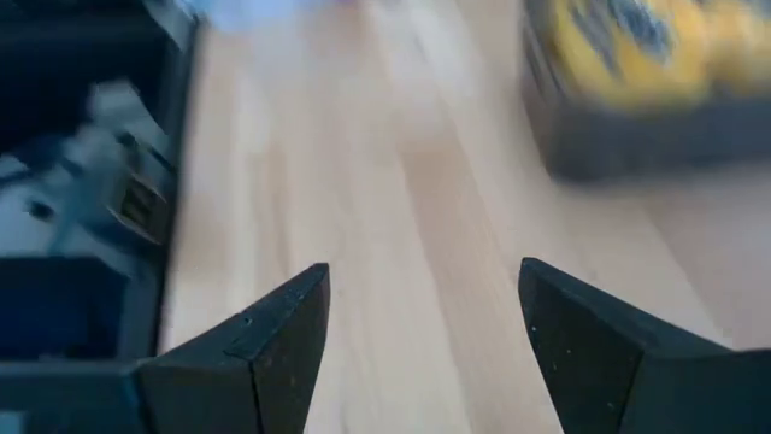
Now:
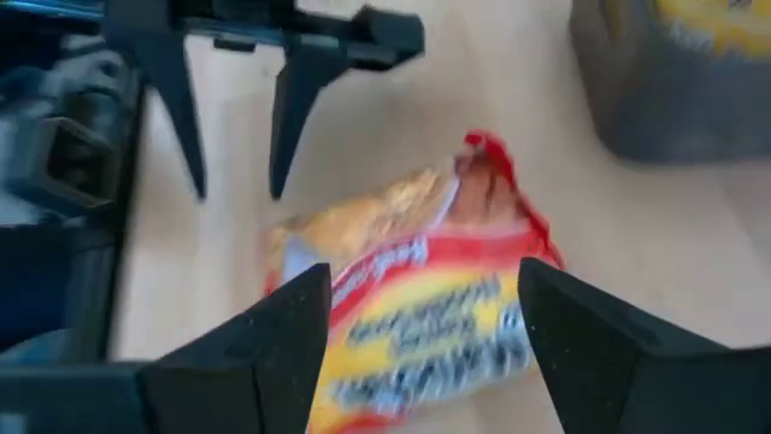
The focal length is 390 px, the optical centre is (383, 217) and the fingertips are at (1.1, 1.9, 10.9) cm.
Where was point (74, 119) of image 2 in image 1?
[134, 171]
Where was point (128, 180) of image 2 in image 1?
[169, 224]
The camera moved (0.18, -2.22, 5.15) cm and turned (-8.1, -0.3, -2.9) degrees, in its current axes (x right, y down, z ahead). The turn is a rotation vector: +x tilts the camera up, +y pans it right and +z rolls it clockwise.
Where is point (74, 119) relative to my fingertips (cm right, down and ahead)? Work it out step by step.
In image 1: (134, 171)
Lens distortion: small
Without the rotation = (134, 171) rotated by (8.1, 0.3, 2.9) degrees = (134, 101)
Parallax in x = 134 − 74 = 60 px
Pixels from centre = 134 − 383 = -249 px
Depth = (focal length × move right − pixels from centre × move ahead) ÷ parallax = (390 × 0.18 − (-249) × 5.15) ÷ 60 = (70.2 − (-1282.35)) ÷ 60 = 1352.55 ÷ 60 = 22.5 cm
Right of the camera ≈ -18.1 cm
Down from the camera ≈ -5.7 cm
Offset = (right, down, depth) − fingertips = (-18.1, -5.7, 22.5) − (1.1, 1.9, 10.9) = (-19.2, -7.6, 11.6) cm
Between the fingers? no
